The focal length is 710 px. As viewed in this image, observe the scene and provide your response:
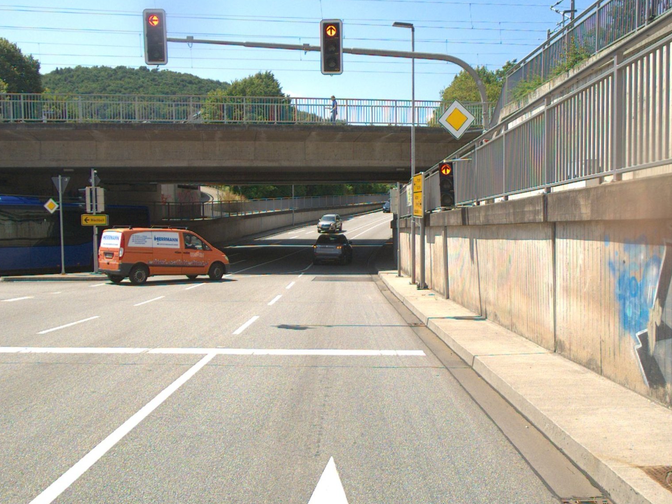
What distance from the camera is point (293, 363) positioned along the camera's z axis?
9.42 meters

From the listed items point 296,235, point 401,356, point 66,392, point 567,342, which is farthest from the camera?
point 296,235

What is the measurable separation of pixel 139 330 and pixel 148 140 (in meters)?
23.3

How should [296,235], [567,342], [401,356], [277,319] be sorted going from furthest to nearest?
[296,235] → [277,319] → [401,356] → [567,342]

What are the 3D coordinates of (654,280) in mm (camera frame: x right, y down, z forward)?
(2851, 246, 6321)

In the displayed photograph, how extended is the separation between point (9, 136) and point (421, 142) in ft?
64.6

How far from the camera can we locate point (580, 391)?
658cm

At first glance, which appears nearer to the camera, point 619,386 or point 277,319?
point 619,386

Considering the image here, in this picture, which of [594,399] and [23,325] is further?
[23,325]

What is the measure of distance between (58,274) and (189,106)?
914cm

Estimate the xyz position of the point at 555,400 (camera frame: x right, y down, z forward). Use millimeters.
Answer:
(1961, 1269, 6339)

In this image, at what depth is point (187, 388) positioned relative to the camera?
767cm

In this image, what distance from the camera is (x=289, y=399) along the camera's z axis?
7.25 metres

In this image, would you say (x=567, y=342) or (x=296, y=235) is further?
(x=296, y=235)

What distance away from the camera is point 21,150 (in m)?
34.0

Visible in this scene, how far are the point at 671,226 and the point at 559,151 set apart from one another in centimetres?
340

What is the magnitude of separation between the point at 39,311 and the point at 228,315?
4.46 m

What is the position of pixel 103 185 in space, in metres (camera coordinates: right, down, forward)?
(-14.62, -3.99, 45.39)

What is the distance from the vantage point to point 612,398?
6.32m

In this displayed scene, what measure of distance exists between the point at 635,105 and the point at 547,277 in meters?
3.22

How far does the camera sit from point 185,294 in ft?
69.0

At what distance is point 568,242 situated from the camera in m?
8.69

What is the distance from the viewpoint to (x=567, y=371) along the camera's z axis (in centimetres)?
771
